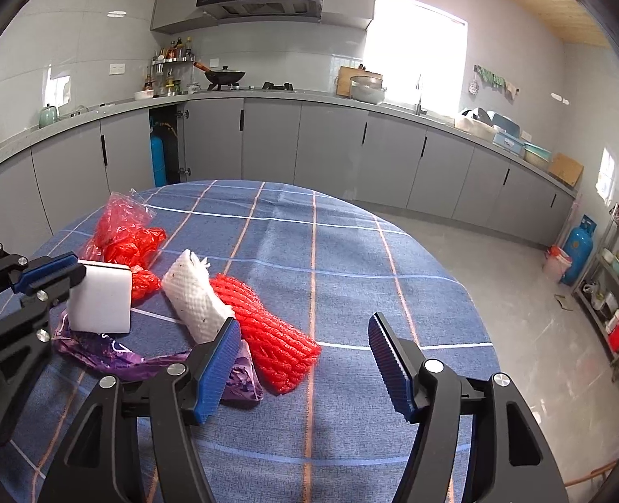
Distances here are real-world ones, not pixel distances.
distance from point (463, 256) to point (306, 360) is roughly 1.78 m
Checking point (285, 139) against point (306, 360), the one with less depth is point (306, 360).
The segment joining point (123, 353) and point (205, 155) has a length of 1.82 m.
